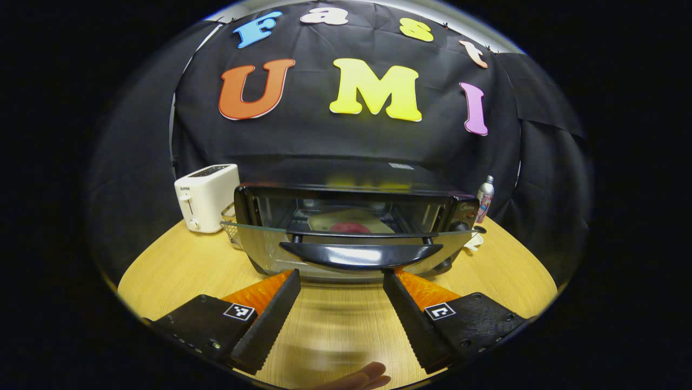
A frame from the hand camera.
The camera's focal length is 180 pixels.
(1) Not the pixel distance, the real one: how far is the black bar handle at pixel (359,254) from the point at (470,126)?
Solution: roughly 0.714 m
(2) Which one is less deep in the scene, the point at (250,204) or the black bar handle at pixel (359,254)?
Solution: the black bar handle at pixel (359,254)
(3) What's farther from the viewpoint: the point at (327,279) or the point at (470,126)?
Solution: the point at (470,126)
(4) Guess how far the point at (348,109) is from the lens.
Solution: roughly 0.476 m
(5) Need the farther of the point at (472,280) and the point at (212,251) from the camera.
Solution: the point at (212,251)
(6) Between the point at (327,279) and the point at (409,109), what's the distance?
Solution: roughly 0.592 m
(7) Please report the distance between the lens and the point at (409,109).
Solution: roughly 0.482 m
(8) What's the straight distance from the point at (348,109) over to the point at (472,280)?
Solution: roughly 0.605 m
